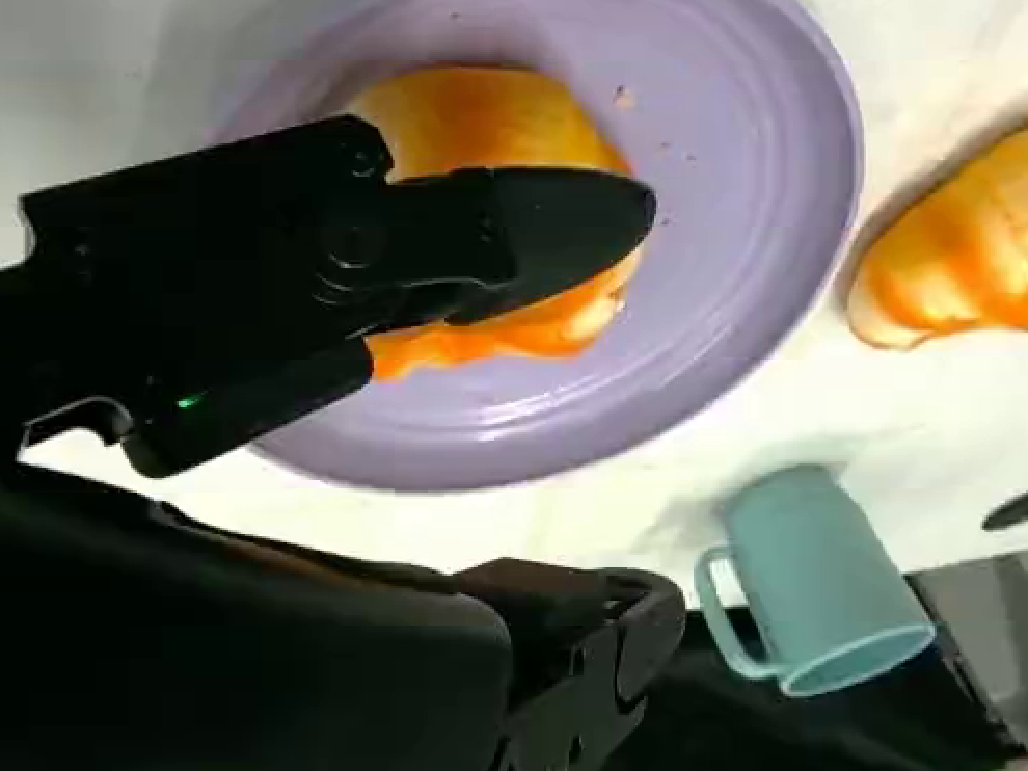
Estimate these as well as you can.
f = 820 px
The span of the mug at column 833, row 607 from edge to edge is 9.1 cm.
